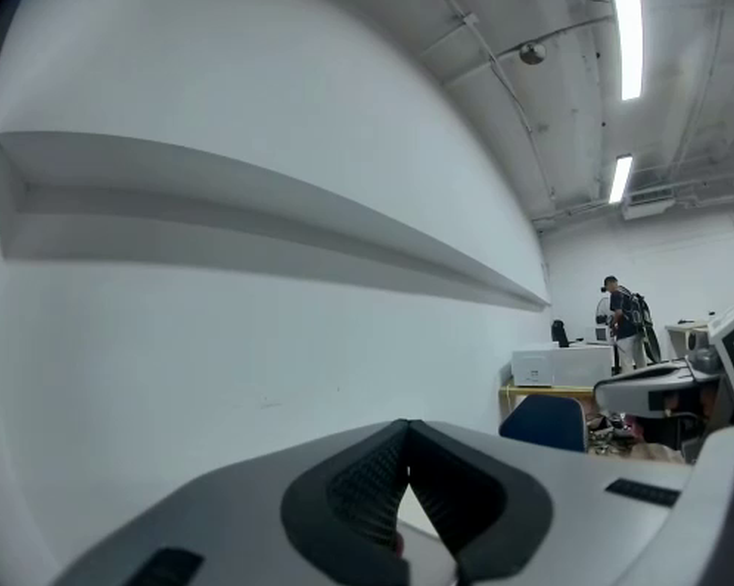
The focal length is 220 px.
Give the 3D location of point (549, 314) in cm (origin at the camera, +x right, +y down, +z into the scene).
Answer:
(342.4, 34.5, 337.1)

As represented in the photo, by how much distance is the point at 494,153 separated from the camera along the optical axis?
2.051 meters

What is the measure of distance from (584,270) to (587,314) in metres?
0.857

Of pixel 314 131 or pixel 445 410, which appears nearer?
pixel 314 131

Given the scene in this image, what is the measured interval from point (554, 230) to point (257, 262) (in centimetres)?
514.7

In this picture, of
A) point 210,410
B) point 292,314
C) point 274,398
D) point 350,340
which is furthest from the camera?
point 350,340

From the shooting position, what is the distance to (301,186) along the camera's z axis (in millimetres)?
421

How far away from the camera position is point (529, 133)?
1630mm

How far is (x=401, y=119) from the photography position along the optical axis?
0.733 meters

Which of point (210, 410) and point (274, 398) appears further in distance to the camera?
point (274, 398)

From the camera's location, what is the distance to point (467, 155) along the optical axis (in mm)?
1236

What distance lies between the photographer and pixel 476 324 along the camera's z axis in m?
1.160

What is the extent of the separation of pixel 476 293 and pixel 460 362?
0.478 metres

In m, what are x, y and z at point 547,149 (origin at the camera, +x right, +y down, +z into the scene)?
(2.145, -1.872, 1.995)

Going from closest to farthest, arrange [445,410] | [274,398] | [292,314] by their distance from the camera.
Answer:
[274,398] < [292,314] < [445,410]

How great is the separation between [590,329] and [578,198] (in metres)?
2.341

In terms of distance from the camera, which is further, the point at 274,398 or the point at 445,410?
the point at 445,410

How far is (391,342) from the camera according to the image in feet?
2.282

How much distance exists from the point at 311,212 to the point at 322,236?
0.087 meters

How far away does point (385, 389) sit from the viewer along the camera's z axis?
2.095 feet

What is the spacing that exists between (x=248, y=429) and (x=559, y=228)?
5329 millimetres

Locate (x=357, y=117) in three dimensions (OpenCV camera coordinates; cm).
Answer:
(-4.1, -50.4, 56.0)

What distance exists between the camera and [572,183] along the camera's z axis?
2.431 metres
